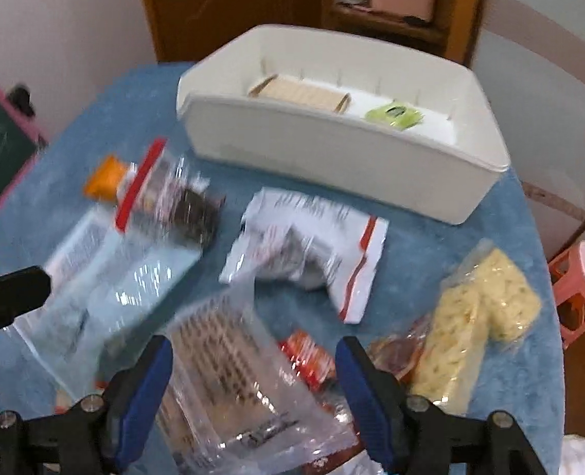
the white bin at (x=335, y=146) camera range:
0.25 m
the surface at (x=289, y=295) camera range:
0.23 m
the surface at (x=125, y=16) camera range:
1.02 m
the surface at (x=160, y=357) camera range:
0.09 m
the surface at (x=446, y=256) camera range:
0.26 m
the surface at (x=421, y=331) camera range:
0.17 m
